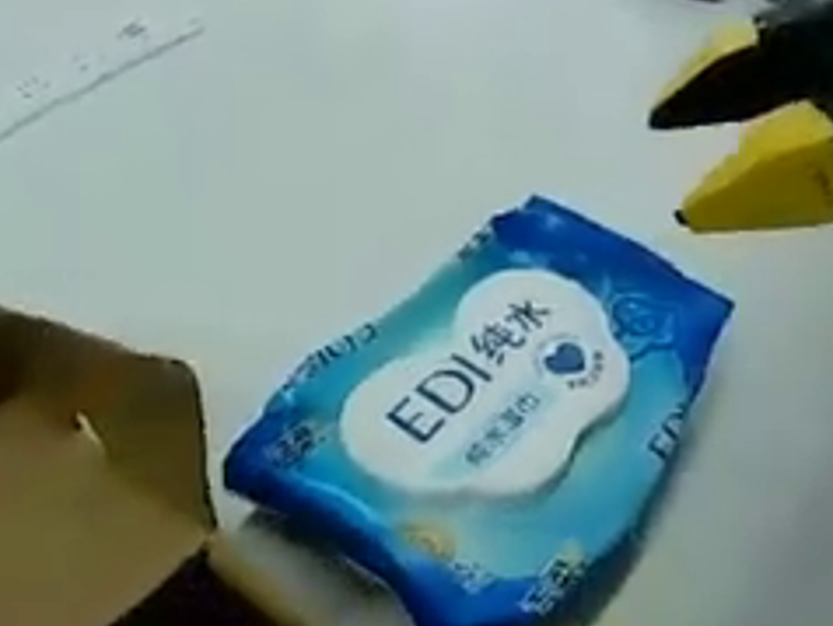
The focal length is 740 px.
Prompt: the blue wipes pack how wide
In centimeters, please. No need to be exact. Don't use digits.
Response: Twelve centimetres

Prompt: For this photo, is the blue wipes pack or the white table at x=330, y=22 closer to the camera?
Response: The blue wipes pack

